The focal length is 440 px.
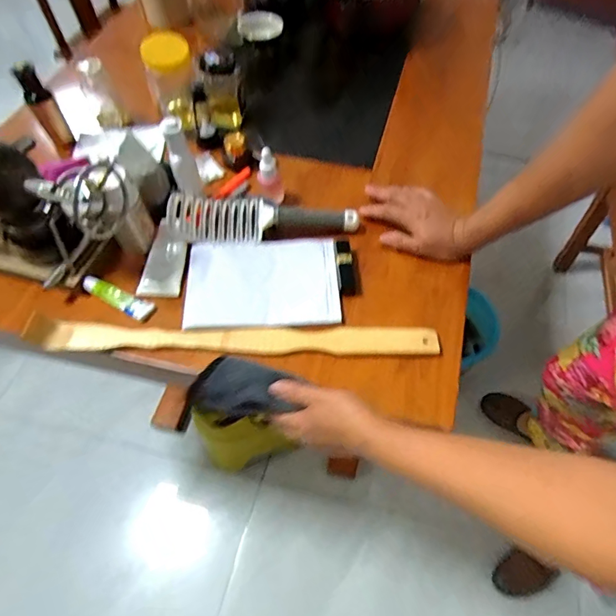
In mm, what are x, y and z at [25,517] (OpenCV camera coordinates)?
(-717, 542, 1153)

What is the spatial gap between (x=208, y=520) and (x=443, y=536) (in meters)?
0.57

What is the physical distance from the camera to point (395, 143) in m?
0.71

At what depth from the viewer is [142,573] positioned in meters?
1.03

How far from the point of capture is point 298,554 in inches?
39.66

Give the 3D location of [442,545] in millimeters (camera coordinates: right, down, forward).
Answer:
(319, 563, 973)

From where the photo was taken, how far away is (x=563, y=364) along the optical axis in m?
0.68

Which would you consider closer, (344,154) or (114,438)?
(344,154)

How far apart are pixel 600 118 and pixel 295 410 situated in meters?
0.40

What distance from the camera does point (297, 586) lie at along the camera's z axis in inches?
38.00

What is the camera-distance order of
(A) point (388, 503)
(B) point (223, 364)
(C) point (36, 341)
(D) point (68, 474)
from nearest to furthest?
(B) point (223, 364) → (C) point (36, 341) → (A) point (388, 503) → (D) point (68, 474)

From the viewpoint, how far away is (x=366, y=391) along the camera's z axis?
47.6 centimetres

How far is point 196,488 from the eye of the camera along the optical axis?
1.09 m

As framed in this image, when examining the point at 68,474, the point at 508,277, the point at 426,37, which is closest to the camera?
the point at 426,37

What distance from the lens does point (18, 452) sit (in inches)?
47.97

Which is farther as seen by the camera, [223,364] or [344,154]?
[344,154]

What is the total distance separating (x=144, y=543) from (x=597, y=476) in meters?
1.10

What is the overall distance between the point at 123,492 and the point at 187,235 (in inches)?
34.28

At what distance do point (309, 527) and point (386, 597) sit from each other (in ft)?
0.77

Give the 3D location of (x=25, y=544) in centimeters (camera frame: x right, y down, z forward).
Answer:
(-69.9, 59.6, 111.9)

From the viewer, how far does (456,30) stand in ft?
2.98

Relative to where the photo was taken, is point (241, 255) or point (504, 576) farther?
point (504, 576)

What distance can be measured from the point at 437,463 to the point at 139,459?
104.6cm
